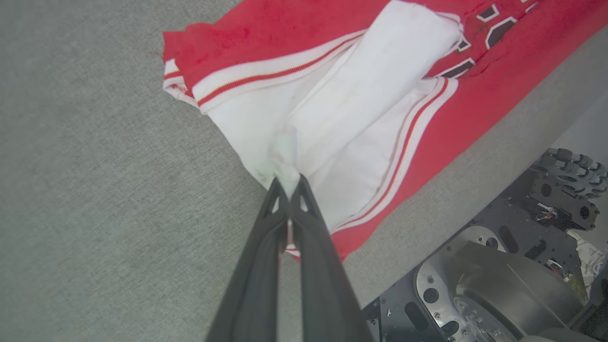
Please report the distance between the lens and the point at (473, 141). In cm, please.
approx. 18.9 centimeters
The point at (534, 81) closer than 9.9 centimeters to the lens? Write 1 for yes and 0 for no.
0
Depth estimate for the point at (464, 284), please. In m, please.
approx. 0.382 meters
